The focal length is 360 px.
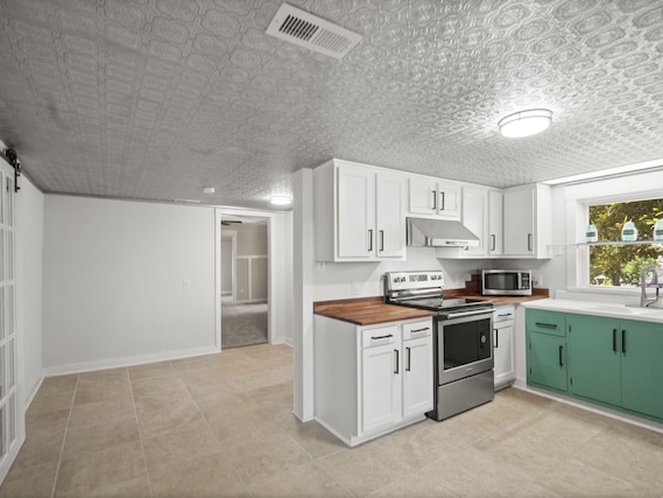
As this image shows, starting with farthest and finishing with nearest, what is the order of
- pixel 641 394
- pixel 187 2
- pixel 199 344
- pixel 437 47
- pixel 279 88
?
pixel 199 344, pixel 641 394, pixel 279 88, pixel 437 47, pixel 187 2

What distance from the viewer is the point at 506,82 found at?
1.72m

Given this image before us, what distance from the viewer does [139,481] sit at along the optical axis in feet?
7.66

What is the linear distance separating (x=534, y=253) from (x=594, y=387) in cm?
151

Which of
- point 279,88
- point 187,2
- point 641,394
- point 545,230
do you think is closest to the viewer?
point 187,2

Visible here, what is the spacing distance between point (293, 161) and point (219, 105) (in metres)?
1.15

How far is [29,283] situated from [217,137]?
9.44 ft

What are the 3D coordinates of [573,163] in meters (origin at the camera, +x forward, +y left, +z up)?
(3.27, -2.24, 0.79)

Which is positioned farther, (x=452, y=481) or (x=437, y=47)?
(x=452, y=481)

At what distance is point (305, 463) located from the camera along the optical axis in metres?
2.49

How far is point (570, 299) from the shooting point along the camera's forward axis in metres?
4.05

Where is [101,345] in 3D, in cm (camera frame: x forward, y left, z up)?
(467, 296, -125)

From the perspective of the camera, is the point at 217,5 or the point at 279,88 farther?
the point at 279,88

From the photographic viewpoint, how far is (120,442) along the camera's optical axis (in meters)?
2.81

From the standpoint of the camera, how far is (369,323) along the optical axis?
2.66m

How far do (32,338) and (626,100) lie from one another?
5452 millimetres

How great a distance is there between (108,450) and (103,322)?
241cm

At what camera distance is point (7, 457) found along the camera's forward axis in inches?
97.2

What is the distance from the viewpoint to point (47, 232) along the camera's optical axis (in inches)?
173

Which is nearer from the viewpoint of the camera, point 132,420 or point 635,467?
point 635,467

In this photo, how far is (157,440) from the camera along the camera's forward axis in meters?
2.85

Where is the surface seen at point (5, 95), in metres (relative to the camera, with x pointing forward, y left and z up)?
(1.81, 1.62, 0.77)

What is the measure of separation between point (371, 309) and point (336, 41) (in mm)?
2374
